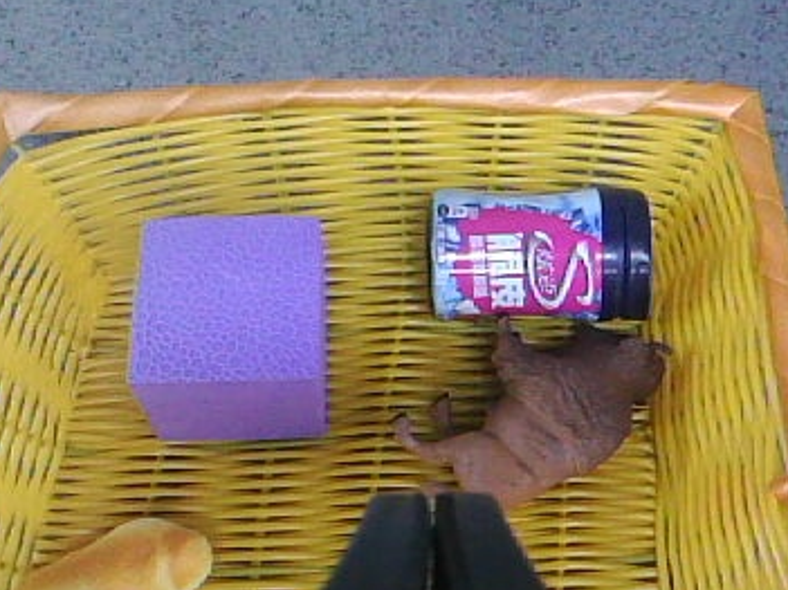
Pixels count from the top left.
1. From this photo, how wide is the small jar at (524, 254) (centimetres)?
4.2 centimetres
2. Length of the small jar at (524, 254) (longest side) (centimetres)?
7.6 centimetres
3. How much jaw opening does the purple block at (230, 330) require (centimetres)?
6.1 centimetres
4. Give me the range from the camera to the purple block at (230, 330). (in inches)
14.0 inches
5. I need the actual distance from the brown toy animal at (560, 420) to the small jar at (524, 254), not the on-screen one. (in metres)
0.060 metres
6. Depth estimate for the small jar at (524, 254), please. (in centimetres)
38.7 centimetres
